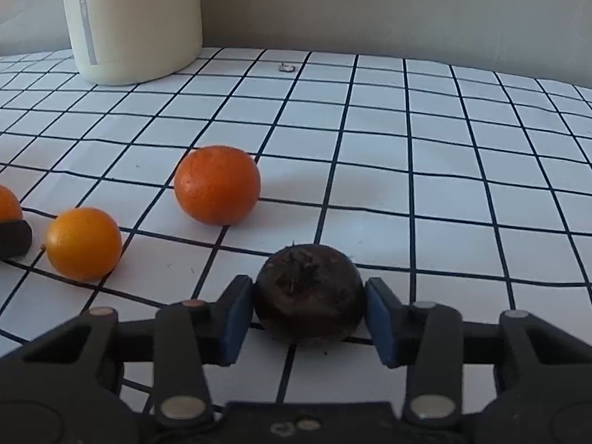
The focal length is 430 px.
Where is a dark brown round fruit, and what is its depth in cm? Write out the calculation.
Location: (309, 292)
Opposite edges: (308, 244), (309, 338)
Size in the image = √((309 - 308)² + (338 - 244)²) = 94 px
Physical size ≈ 3.1 cm
Depth = focal length · physical size / size in the image = 430 · 3.1 / 94 = 14.2 cm
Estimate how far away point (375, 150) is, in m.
0.277
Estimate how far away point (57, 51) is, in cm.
45.9
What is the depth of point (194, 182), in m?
0.199
